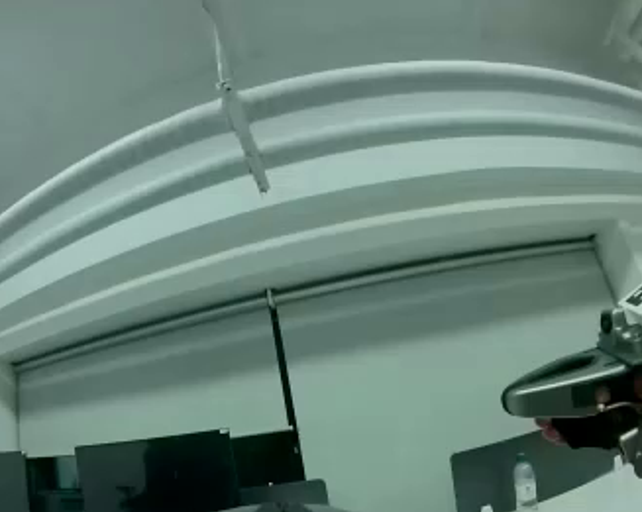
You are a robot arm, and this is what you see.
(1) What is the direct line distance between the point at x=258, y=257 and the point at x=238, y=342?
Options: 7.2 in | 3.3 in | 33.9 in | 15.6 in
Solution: 15.6 in
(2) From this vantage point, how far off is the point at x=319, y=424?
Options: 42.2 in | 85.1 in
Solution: 42.2 in
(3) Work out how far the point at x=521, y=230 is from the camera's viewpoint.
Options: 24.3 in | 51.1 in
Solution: 51.1 in
